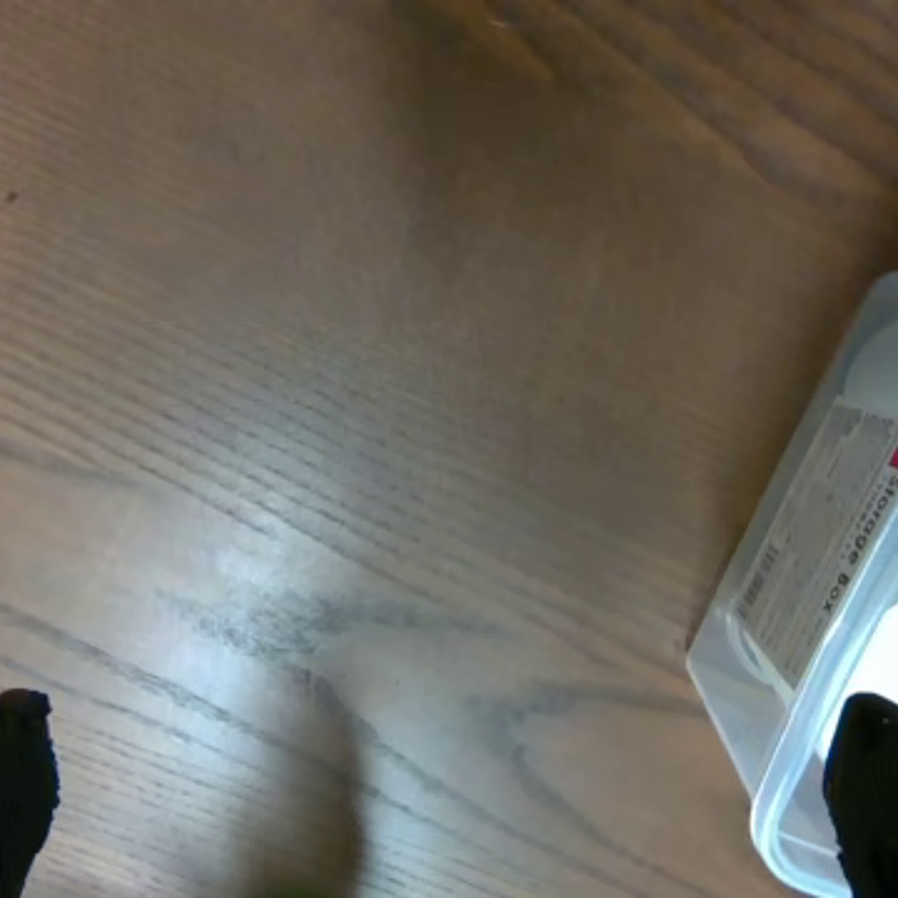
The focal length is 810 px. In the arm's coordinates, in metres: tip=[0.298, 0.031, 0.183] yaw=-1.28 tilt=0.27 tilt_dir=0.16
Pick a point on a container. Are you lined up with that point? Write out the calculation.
Container: at (849, 522)
Where the gripper would land: (407, 442)
Gap right in the image ≈ 0.121 m
Gap up in the image ≈ -0.009 m
Image right, in the arm's axes = (cos(yaw), sin(yaw)) = (cos(-1.28), sin(-1.28)) = (0.287, -0.958)
Image up, in the arm's axes = (-sin(yaw), cos(yaw)) = (0.958, 0.287)
Move = gap right · image right + gap up · image up = 0.121 · (0.287, -0.958) + (-0.009) · (0.958, 0.287) = (0.026, -0.119) m
Goal = tip + move = (0.298, 0.031) + (0.026, -0.119) = (0.324, -0.088) m
Length of the move = √(0.026² + (-0.119)²) = 0.122 m
Lined up (within 0.02 m)? 0.122 ≥ 0.02, so no
